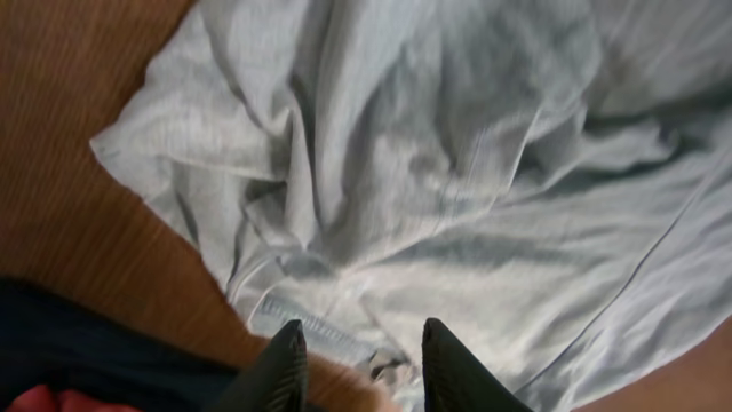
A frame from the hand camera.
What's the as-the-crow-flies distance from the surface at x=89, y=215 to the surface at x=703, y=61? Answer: about 30.5 cm
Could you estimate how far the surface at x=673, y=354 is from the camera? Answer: about 21.2 cm
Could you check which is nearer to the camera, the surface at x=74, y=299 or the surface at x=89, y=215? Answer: the surface at x=89, y=215
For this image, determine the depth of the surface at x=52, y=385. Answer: about 23.0 cm
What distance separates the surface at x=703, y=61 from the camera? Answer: about 14.8 cm
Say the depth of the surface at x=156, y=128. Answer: about 15.5 cm
